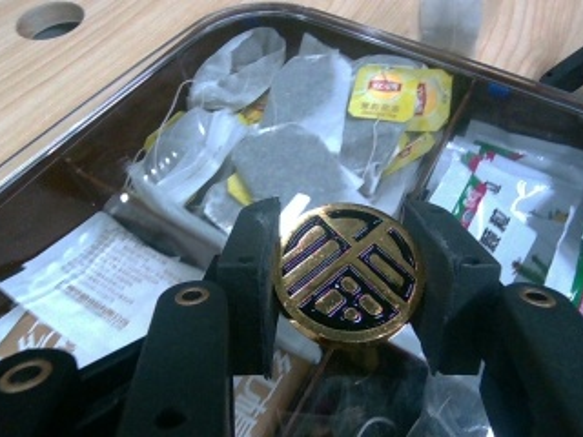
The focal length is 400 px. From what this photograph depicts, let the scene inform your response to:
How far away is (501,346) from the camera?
0.220ft

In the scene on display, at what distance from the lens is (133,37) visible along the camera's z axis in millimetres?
292

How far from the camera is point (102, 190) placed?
0.157 m

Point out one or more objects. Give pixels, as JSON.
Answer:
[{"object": "round gold-and-black disc", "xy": [350, 274]}]

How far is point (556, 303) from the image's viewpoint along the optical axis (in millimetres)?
67

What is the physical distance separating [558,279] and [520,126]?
8.5 centimetres

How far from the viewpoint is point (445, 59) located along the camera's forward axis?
0.175m

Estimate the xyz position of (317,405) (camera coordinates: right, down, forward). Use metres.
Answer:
(0.008, 0.059, 0.123)

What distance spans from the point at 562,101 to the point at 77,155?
0.650 ft

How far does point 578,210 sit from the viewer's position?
5.32 inches

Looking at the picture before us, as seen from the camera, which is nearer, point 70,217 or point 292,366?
point 292,366

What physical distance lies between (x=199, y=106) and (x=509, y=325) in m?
0.162

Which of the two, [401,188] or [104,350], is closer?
[104,350]

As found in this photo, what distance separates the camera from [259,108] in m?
0.188

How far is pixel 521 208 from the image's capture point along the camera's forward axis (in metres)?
0.157

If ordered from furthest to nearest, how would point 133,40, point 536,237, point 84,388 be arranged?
1. point 133,40
2. point 536,237
3. point 84,388

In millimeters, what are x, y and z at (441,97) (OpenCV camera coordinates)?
(67, -54, 175)

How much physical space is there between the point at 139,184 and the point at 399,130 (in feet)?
0.354
